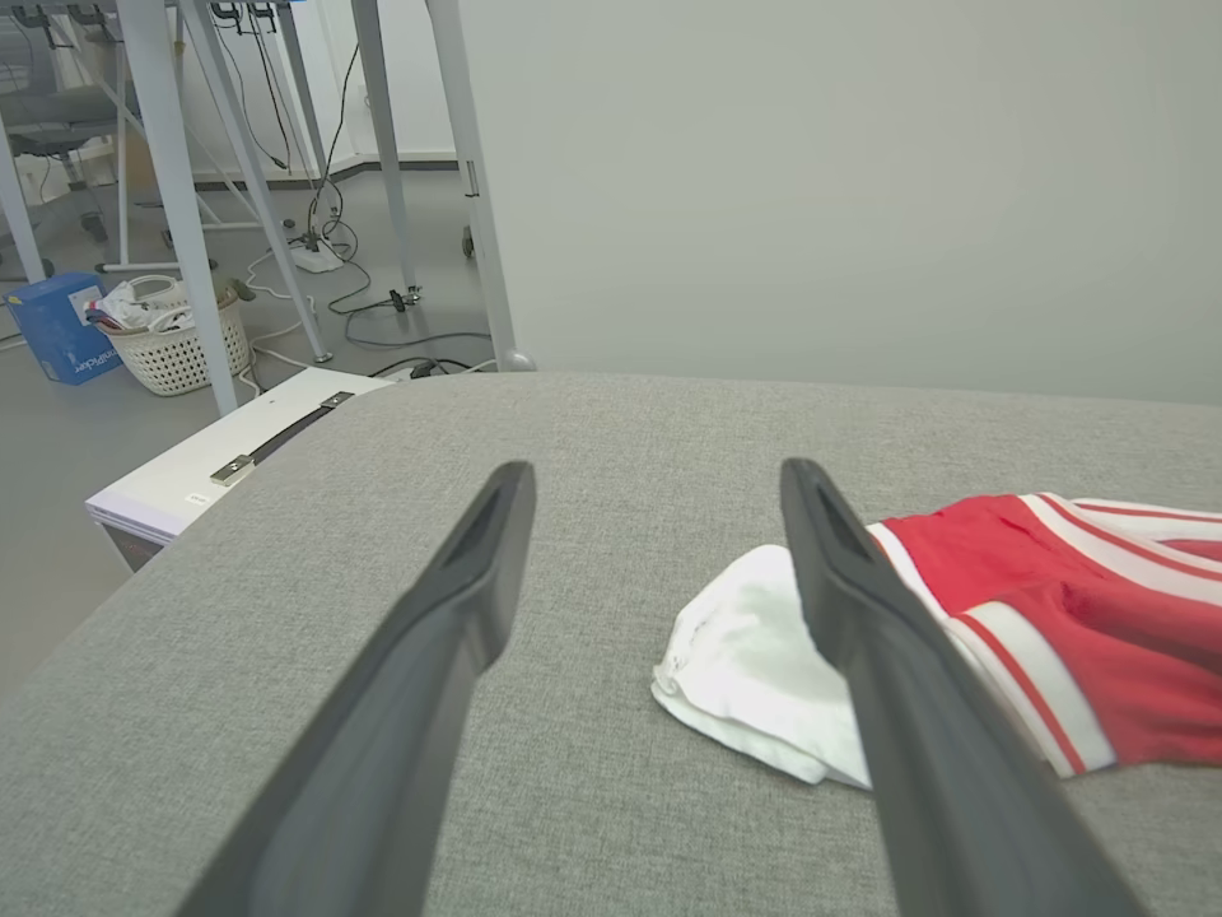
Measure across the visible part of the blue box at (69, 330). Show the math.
Physical span ~ 20.5 cm
Opposite edges: (47, 279), (89, 377)
Span in the image = sqrt((89 - 47)**2 + (377 - 279)**2) = 107 px
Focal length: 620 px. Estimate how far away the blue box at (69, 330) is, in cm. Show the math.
Distance from the camera = focal length * physical span / span in the image = 620 * 20.5 / 107 = 118.8 cm
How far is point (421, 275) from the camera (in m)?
1.723
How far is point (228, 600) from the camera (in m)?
0.277
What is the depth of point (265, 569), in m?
0.291
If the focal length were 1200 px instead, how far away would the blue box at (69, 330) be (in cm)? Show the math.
Distance from the camera = focal length * physical span / span in the image = 1200 * 20.5 / 107 = 229.9 cm
